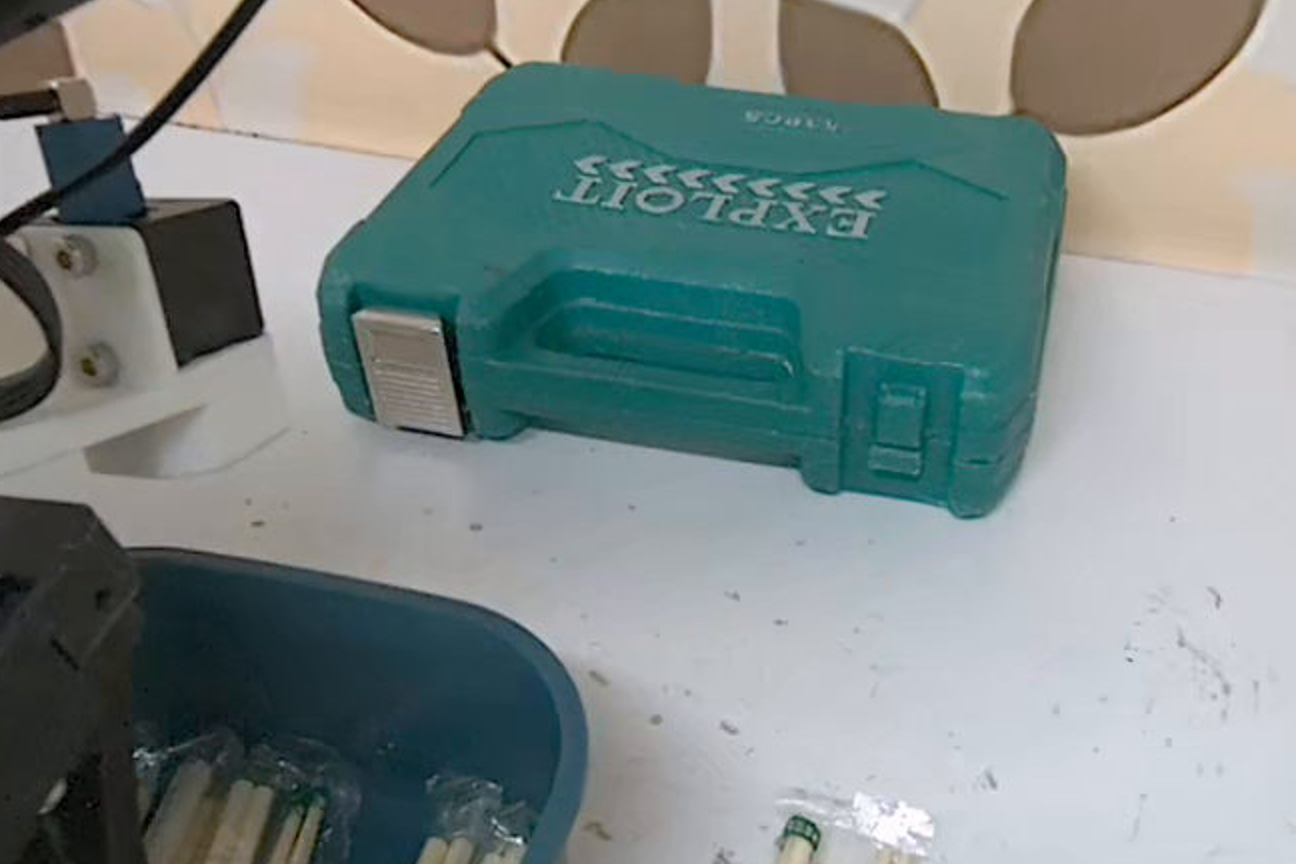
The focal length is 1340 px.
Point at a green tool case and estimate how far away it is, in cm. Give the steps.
Location: (659, 263)
Edge pixels: (361, 225), (1045, 325)
Size in pixels = √((1045 - 361)² + (325 - 225)²) = 691 px
Physical size ≈ 24.5 cm
Distance from the camera = focal length · physical size / size in pixels = 1340 · 24.5 / 691 = 47.5 cm
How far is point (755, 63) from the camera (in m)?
0.614
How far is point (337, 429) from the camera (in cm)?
48.9
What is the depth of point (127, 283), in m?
0.248
